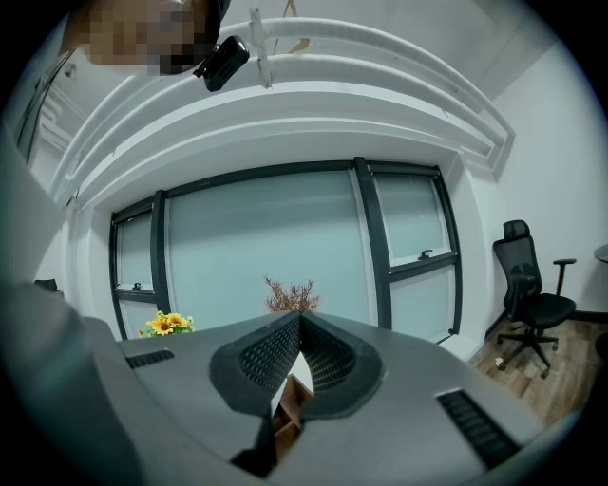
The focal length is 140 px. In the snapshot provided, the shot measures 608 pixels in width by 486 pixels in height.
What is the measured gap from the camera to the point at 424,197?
107.1 centimetres

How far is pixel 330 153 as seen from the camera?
0.913 meters

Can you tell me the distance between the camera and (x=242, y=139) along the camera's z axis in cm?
68.3

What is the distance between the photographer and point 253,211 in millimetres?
982

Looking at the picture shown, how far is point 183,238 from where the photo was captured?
93.6 centimetres

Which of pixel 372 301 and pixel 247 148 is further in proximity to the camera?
pixel 372 301

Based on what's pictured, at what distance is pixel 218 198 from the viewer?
98.3 cm

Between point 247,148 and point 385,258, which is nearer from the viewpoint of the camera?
point 247,148

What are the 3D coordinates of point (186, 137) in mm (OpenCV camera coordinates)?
(-801, -719, 690)

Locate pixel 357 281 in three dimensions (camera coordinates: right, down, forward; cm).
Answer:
(38.6, 28.4, 95.8)

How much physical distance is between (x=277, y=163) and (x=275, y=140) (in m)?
0.230

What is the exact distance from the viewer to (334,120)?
2.391ft

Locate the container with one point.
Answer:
[288, 406]

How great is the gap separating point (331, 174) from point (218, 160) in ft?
2.670

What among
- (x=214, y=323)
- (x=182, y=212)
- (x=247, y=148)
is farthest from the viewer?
(x=182, y=212)

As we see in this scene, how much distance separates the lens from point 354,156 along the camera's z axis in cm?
95.7

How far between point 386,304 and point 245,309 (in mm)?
973

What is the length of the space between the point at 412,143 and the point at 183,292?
6.770ft
